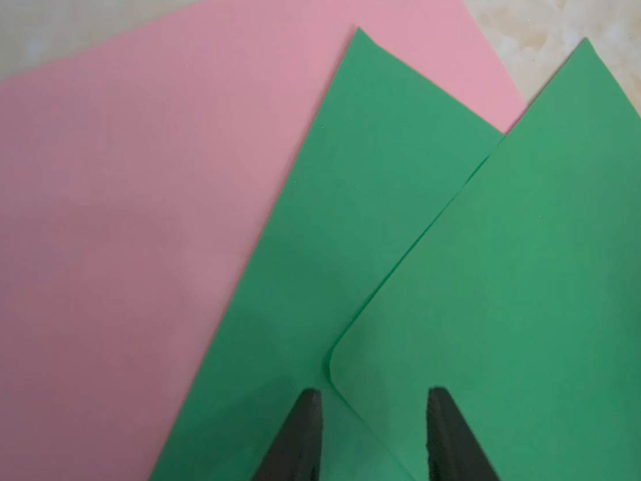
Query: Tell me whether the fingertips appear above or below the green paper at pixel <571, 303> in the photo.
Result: Below.
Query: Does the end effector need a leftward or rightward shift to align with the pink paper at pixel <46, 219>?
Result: Left.
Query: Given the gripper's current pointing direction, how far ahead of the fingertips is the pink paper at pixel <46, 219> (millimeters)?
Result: 16 millimeters.
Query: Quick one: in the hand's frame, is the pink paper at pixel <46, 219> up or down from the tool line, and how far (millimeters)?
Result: Up: 42 millimeters.
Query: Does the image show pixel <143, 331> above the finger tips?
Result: Yes.
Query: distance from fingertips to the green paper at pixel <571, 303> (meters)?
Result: 0.098 meters.
